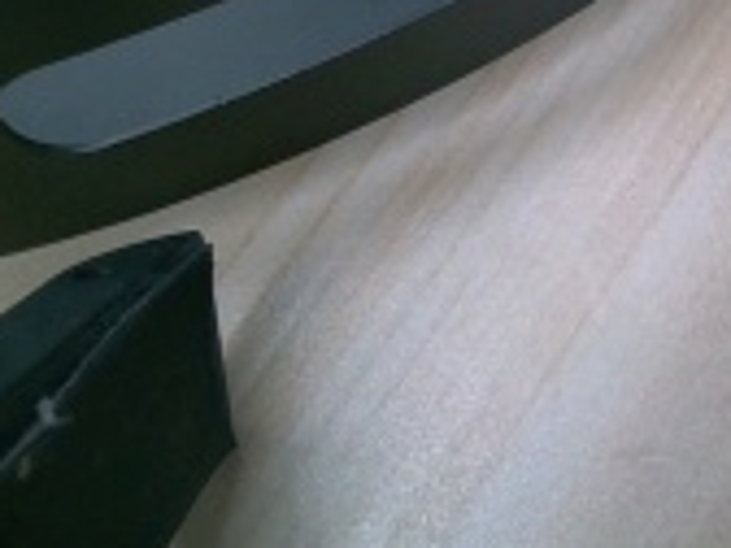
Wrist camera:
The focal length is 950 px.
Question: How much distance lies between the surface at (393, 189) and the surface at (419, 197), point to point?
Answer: About 3 mm apart.

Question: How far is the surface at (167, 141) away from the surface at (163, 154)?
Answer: That's roughly 2 mm.

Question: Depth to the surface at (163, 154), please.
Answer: About 109 mm.

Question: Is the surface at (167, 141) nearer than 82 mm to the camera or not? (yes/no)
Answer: No

